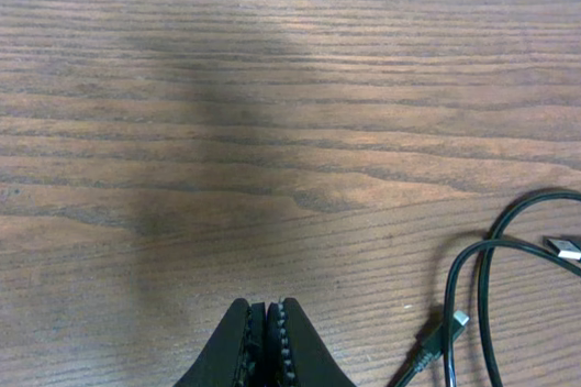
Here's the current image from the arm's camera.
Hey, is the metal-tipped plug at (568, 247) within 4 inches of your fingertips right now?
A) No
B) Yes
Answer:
A) No
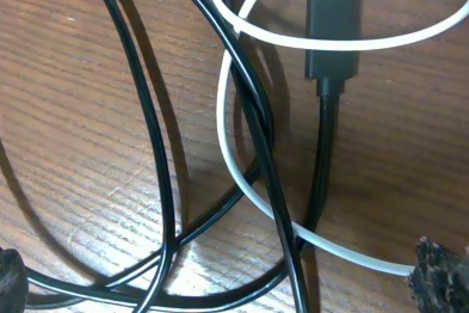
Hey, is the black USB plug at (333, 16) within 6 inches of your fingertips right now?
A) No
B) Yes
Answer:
B) Yes
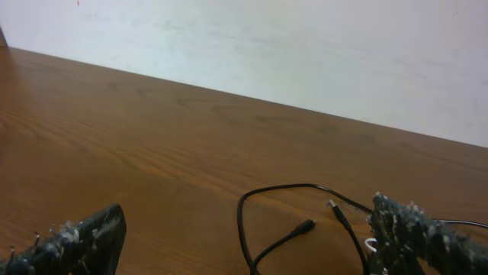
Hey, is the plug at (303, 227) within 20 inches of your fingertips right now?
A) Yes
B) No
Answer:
A) Yes
